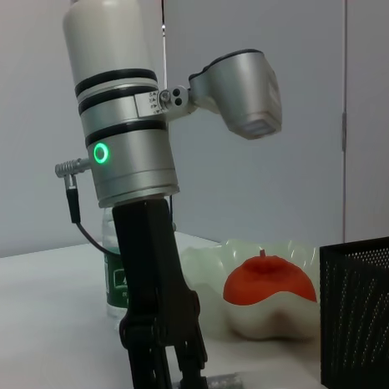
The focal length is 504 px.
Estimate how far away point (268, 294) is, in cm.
46.7
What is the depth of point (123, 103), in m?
0.30
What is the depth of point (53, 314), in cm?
58.7
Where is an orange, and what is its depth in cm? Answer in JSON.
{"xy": [271, 280], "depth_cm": 48.3}
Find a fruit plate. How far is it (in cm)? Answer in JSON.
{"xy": [249, 321], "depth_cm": 45.1}
